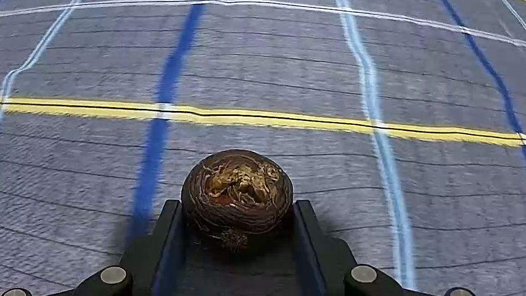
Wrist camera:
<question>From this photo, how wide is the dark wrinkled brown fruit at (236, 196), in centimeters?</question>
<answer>roughly 3.5 centimeters</answer>
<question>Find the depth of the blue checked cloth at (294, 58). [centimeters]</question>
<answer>roughly 18.6 centimeters</answer>
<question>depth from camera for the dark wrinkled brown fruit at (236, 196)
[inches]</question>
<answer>roughly 4.2 inches</answer>
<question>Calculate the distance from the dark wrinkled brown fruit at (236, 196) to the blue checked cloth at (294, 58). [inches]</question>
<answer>roughly 4.1 inches</answer>
